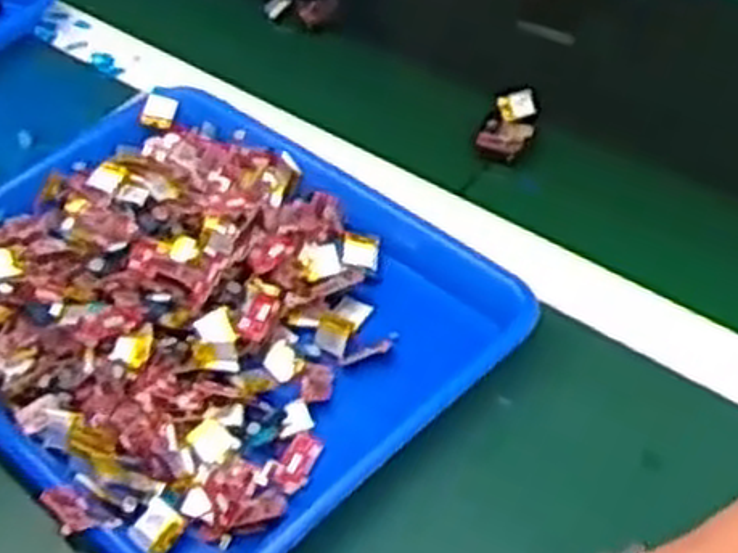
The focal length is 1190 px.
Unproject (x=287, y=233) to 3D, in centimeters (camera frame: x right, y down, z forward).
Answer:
(-4.5, -2.4, 66.5)

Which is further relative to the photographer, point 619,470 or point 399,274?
point 399,274

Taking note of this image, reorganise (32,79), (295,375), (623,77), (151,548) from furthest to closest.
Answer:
(623,77) → (32,79) → (295,375) → (151,548)

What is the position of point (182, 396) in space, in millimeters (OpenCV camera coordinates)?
(-94, 61, 615)

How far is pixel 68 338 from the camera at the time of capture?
645 mm

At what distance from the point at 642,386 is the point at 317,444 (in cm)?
16.6

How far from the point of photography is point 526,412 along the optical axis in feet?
1.952

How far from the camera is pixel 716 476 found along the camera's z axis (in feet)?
1.861

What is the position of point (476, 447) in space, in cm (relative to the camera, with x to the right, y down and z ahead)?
(5.4, 8.5, 59.0)

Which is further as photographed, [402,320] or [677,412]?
[402,320]

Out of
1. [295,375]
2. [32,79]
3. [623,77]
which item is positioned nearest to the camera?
[295,375]

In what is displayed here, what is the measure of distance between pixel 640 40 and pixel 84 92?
765 mm

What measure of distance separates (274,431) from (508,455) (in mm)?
118

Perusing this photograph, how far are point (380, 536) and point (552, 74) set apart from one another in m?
0.973

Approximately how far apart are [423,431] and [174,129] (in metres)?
0.284

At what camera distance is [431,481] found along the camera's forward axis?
0.586 m

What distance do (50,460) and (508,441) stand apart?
0.751ft

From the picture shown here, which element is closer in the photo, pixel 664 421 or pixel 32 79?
pixel 664 421

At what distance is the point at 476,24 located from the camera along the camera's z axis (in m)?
1.483

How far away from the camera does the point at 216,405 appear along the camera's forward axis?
2.013 ft

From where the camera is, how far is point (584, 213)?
769 mm

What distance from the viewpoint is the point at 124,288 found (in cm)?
65.0

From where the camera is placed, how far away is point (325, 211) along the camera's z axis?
675 millimetres
